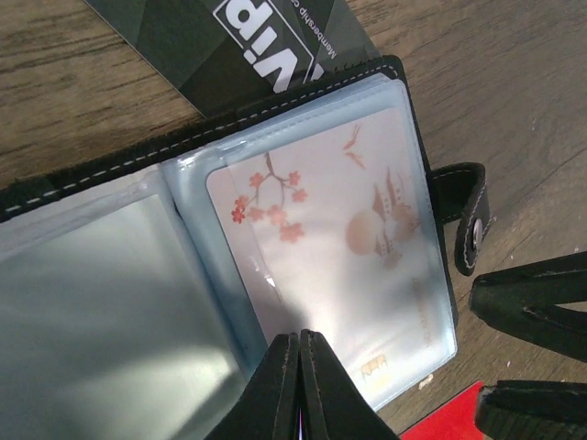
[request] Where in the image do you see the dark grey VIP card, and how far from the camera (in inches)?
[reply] (249,46), 4 inches
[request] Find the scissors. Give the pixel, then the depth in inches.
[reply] No scissors in view, so I can't say.
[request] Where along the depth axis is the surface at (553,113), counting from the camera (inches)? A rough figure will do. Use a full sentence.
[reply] The surface at (553,113) has a depth from the camera of 7 inches.
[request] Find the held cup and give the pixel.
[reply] I can't spot any held cup.
